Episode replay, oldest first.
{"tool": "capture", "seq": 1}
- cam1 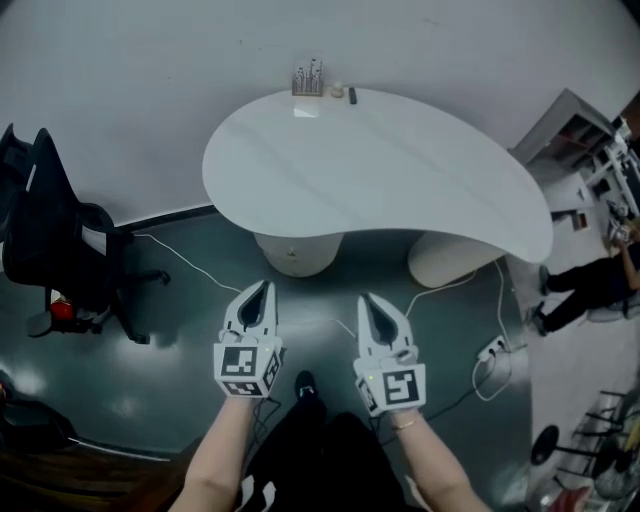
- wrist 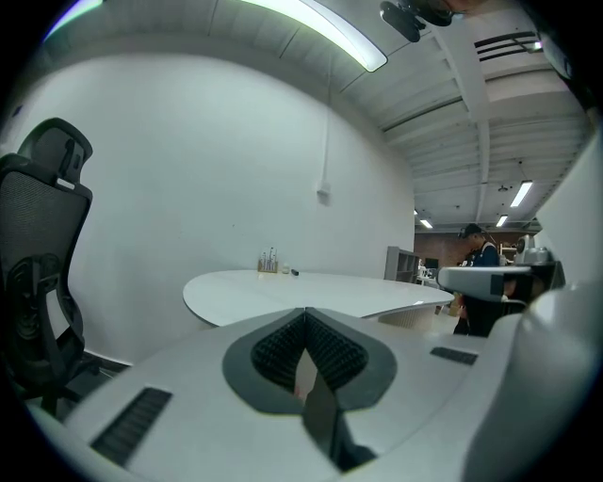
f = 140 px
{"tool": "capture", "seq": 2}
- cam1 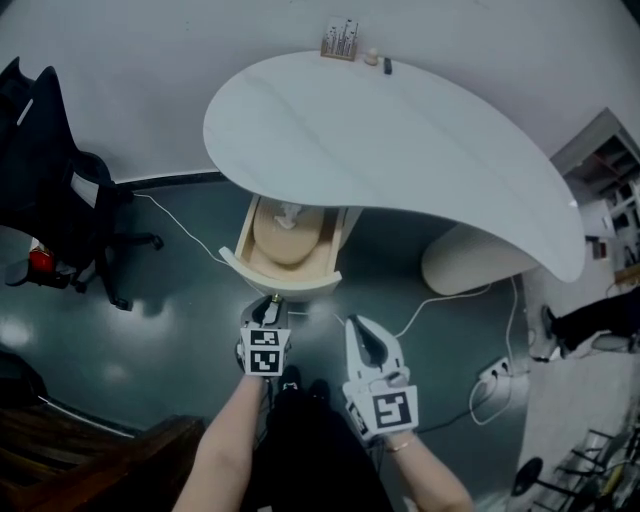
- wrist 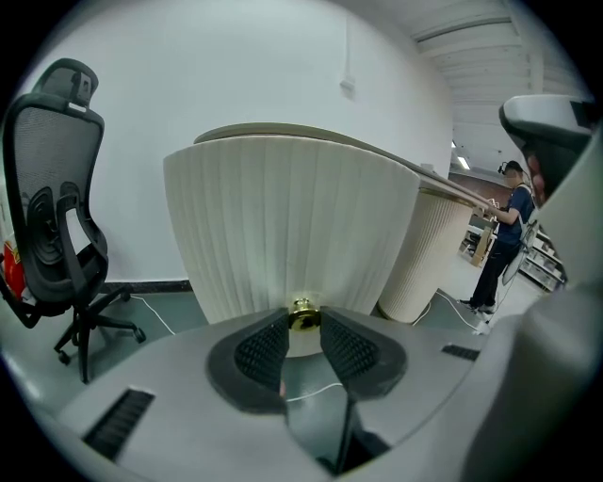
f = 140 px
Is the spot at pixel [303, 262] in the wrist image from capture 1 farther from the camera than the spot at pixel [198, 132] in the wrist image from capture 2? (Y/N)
Y
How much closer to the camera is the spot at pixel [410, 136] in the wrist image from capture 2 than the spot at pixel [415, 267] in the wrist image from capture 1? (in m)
0.801 m
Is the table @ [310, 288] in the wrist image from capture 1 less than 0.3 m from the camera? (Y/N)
N
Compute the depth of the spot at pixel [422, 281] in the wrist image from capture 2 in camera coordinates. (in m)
0.548 m
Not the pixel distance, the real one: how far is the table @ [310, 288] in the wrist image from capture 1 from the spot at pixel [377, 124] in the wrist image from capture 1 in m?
2.108 m
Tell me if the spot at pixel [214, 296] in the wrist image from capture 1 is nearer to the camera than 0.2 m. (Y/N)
N
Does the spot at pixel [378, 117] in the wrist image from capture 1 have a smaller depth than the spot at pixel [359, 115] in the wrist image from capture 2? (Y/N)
N
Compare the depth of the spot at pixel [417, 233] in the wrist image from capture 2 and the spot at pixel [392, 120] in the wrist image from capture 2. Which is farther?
the spot at pixel [392, 120] in the wrist image from capture 2
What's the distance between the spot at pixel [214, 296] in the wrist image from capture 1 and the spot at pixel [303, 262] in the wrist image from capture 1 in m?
0.592 m
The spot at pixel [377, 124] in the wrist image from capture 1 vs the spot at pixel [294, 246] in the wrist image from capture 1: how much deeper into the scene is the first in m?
0.572 m
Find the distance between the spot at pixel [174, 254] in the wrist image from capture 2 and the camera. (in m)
0.621 m
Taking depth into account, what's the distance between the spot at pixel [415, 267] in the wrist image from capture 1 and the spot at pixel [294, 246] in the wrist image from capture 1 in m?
1.867 m
